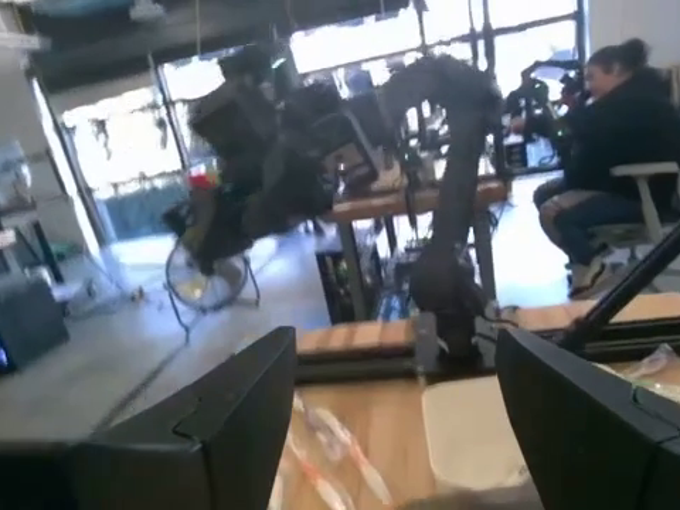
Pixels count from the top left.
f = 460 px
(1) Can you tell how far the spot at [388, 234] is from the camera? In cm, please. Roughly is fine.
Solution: 322 centimeters
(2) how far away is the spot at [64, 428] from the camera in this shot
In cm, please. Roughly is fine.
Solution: 239 centimeters
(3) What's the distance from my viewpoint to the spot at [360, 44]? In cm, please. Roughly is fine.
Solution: 428 centimeters
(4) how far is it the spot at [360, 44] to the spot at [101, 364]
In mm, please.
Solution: 3426 millimeters
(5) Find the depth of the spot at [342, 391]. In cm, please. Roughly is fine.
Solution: 66 centimeters
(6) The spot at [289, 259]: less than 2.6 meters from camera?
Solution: No
